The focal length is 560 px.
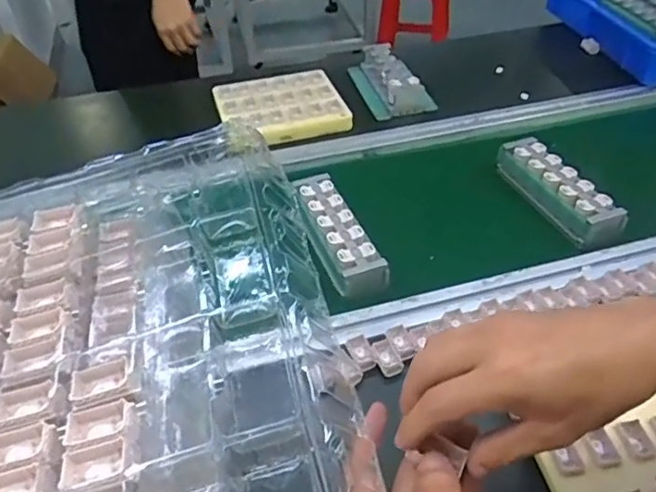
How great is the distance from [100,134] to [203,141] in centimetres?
79.3

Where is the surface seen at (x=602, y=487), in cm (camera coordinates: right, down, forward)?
(21.8, 19.1, 43.7)

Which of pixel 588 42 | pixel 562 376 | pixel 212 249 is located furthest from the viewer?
pixel 588 42

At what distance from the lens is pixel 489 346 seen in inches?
12.03

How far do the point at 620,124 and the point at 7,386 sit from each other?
1024 millimetres

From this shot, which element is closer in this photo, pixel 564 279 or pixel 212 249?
pixel 212 249

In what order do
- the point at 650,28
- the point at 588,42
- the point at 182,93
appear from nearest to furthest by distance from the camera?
the point at 650,28
the point at 588,42
the point at 182,93

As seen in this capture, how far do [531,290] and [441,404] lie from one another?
1.143ft

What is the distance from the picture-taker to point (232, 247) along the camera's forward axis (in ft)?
1.251

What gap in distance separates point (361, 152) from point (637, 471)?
56.7 cm

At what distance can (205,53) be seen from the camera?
8.935 ft

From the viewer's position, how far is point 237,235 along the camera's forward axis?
383 millimetres

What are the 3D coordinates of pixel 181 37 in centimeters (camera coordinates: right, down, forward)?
(-31.1, -44.2, 118.9)

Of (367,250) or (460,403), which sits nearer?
(460,403)

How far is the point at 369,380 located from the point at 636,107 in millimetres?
750

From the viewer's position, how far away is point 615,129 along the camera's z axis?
3.300 ft

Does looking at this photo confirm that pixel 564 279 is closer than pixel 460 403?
No

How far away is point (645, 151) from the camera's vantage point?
109.7cm

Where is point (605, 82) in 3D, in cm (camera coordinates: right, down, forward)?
(48.8, -28.6, 97.4)

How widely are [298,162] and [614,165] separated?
0.672 m

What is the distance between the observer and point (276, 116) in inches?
35.10

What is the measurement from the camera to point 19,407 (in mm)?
313

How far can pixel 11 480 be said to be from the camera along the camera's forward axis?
0.279 m
